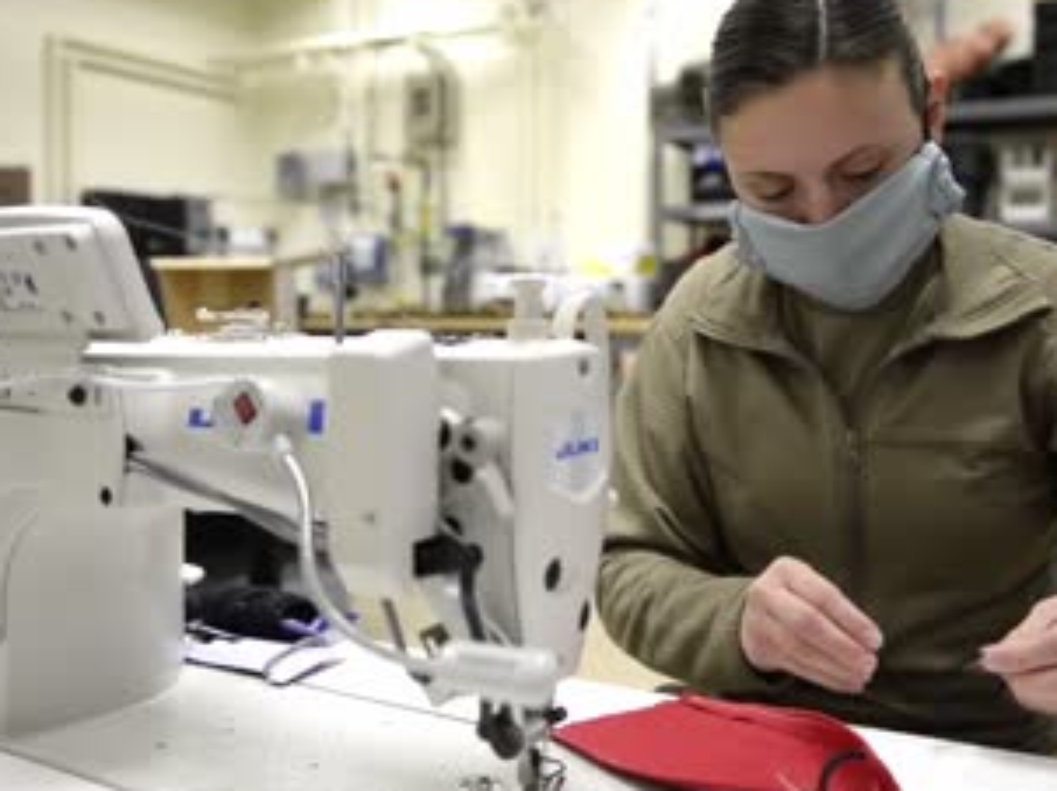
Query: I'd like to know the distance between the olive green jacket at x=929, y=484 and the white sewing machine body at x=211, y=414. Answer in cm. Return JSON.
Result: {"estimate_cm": 58}
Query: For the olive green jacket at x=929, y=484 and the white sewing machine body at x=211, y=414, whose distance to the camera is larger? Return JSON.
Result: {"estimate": "olive green jacket"}
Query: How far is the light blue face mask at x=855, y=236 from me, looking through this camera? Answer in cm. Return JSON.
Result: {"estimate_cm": 119}
